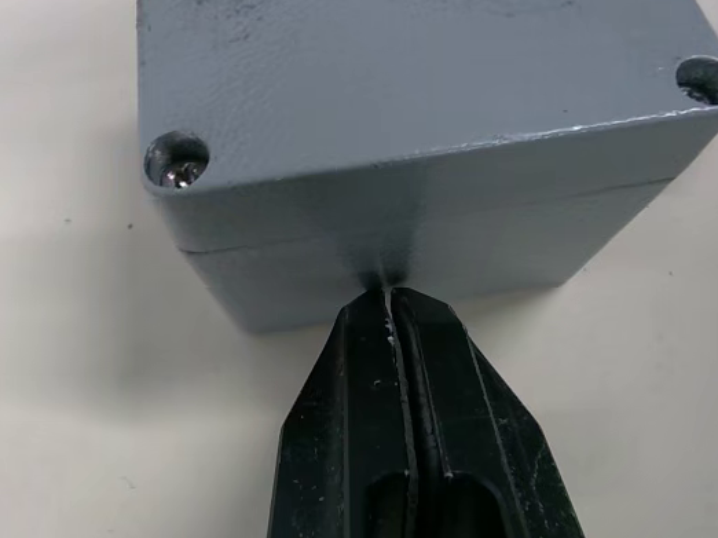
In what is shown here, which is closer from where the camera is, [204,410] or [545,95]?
[545,95]

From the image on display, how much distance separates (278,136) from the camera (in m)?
0.062

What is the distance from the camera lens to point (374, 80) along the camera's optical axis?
0.215 feet

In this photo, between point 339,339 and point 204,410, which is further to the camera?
point 204,410

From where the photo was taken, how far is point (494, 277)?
0.324ft

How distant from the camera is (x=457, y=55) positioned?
0.067 m

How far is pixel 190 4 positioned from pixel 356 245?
0.040 m

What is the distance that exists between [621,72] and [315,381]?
54 mm

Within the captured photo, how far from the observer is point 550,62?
0.220 feet

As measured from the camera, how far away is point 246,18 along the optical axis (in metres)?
0.070

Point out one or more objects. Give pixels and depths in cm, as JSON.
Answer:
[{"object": "small deep square grey box", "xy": [425, 245], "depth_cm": 8.2}]

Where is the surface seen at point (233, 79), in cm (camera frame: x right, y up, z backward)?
(-1.6, 2.3, -6.6)

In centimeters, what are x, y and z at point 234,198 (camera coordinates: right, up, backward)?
(-1.5, 0.8, -6.3)

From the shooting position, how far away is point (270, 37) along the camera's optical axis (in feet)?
0.226

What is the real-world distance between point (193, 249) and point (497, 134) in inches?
1.66

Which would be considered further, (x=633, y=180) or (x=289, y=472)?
(x=633, y=180)

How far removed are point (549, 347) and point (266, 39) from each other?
0.076m

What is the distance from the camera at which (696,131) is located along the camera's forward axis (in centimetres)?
7.0
